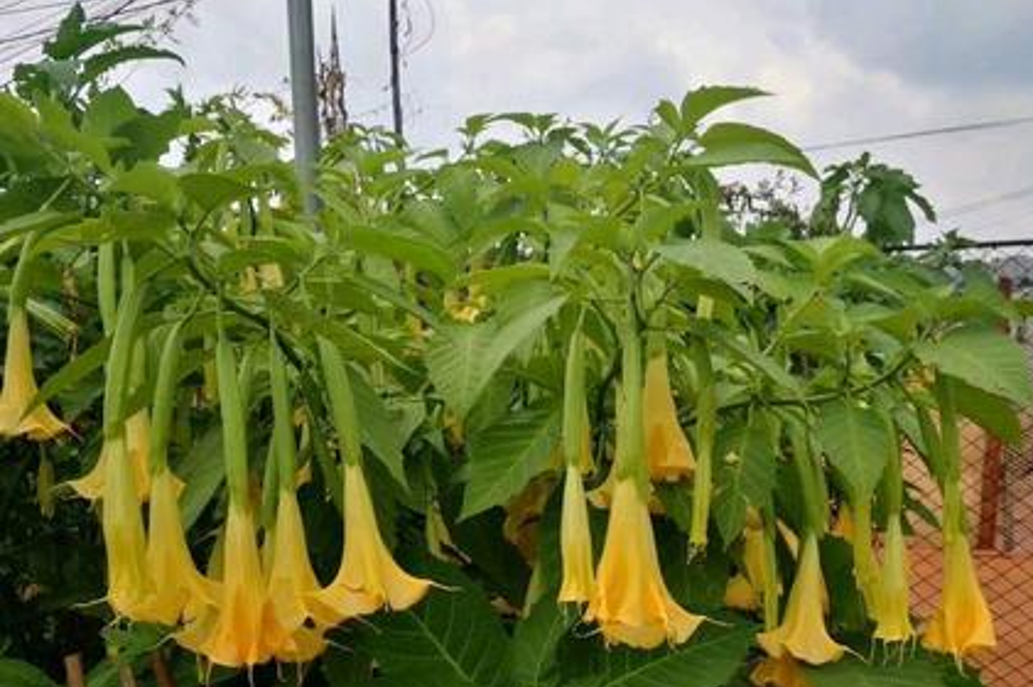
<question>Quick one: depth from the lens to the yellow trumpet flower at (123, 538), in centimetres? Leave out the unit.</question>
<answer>153.5</answer>
